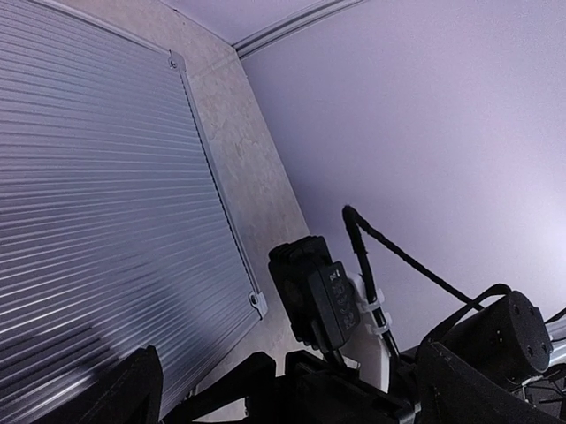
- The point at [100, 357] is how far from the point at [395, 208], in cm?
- About 60.2 centimeters apart.
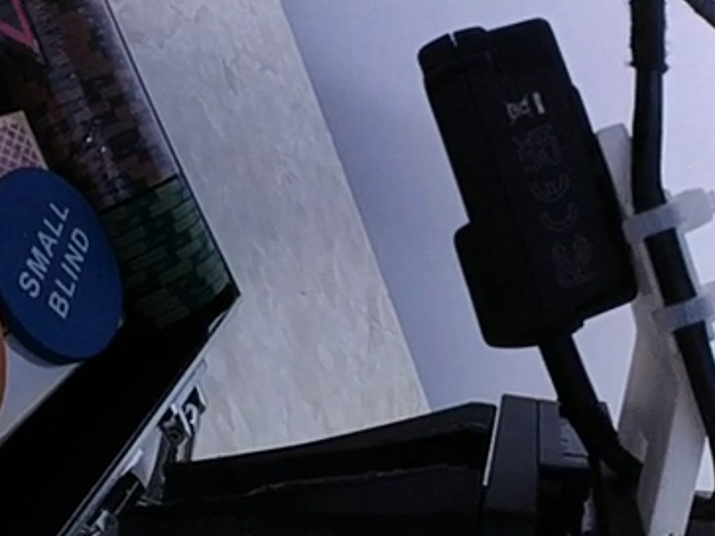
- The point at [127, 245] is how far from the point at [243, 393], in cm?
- About 11.9 centimeters apart.
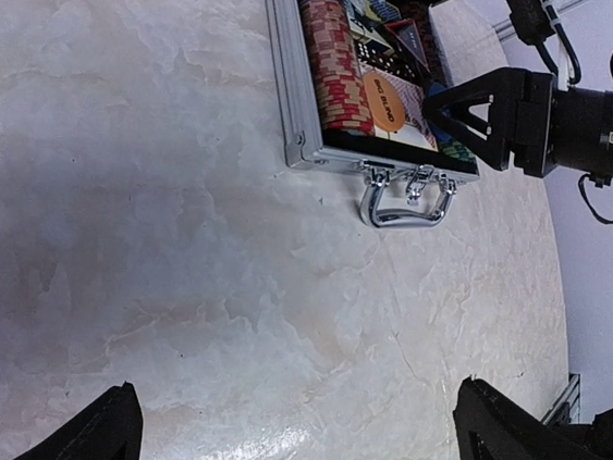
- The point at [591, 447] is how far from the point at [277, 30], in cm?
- About 62.0 centimeters apart.
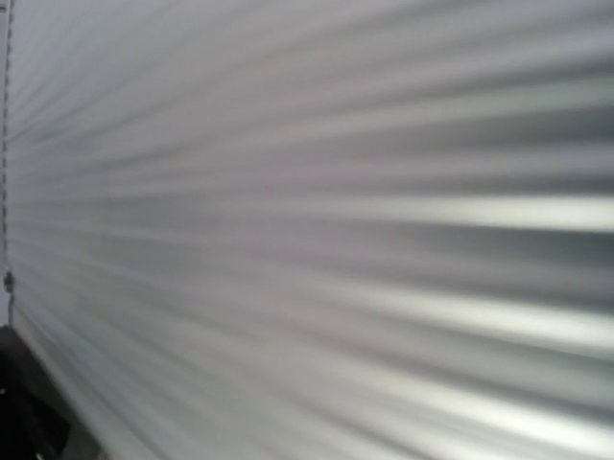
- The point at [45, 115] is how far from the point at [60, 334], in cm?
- About 4.4 centimeters apart.
